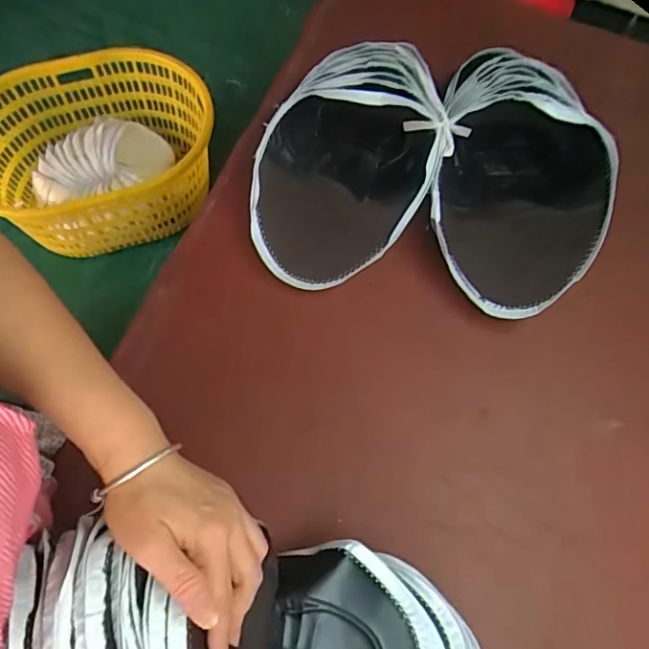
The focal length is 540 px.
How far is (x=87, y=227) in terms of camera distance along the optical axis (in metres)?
1.30

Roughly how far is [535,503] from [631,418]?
0.524 ft

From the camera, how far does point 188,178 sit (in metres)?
1.28

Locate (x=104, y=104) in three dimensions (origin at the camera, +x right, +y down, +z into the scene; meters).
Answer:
(-0.573, -0.573, 1.419)

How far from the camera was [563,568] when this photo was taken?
1.879 ft

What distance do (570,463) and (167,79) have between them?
4.104ft

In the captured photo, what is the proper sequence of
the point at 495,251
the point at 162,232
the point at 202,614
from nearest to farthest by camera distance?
the point at 202,614 < the point at 495,251 < the point at 162,232

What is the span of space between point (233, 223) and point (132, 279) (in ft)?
2.81

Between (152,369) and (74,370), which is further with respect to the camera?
(152,369)

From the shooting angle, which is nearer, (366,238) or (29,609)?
(29,609)

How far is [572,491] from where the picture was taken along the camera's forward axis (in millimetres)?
592

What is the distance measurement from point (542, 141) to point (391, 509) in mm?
455

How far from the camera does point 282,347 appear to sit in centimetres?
62.4

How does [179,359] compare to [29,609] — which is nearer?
[29,609]

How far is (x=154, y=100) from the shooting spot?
142.5cm

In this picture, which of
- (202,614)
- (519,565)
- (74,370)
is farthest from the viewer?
(519,565)

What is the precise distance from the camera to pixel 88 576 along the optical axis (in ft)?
1.13

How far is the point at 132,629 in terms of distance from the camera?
0.34 meters

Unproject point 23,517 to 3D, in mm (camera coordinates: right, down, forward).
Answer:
(-173, 111, 313)

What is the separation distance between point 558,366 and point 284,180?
381 mm

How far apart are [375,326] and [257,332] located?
0.14m

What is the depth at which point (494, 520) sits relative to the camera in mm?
568

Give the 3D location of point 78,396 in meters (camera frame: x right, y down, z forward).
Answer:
(-0.173, 0.051, 0.382)
